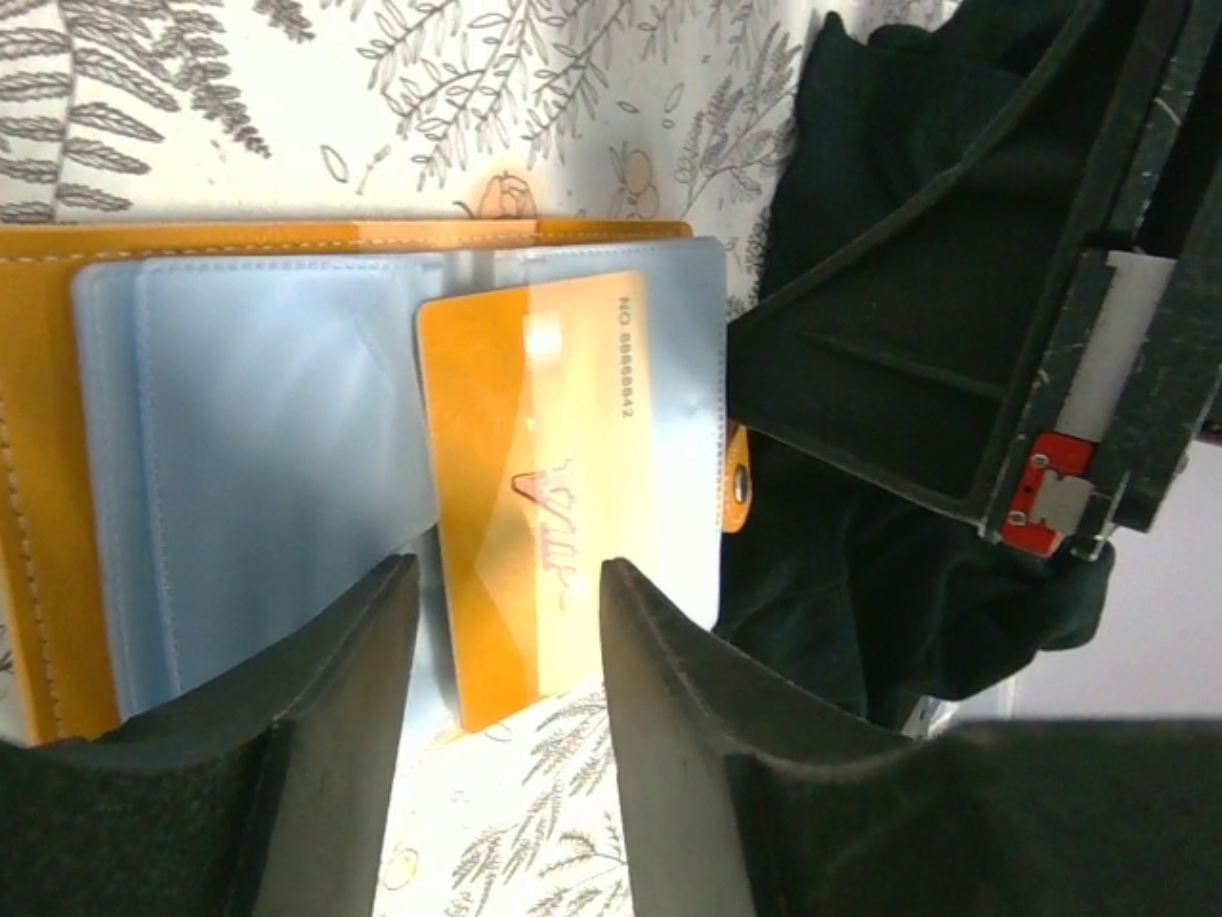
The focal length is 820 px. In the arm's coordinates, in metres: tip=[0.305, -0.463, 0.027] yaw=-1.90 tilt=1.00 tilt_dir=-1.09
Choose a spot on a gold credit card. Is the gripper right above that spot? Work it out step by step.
Gold credit card: pixel (535, 354)
Spot straight below the gripper: (483, 562)
Gap right in the picture ≈ 0.010 m
Gap up in the picture ≈ 0.037 m
Picture right, in the arm's axes = (cos(yaw), sin(yaw)) = (cos(-1.90), sin(-1.90)) = (-0.323, -0.946)
Picture up, in the arm's axes = (-sin(yaw), cos(yaw)) = (0.946, -0.323)
Move = gap right × picture right + gap up × picture up = 0.010 × (-0.323, -0.946) + 0.037 × (0.946, -0.323) = (0.032, -0.021) m
Target = tip + move = (0.305, -0.463) + (0.032, -0.021) = (0.337, -0.484) m
Length of the move = √(0.032² + (-0.021)²) = 0.038 m
Lined up (within 0.02 m)? 0.038 ≥ 0.02, so no
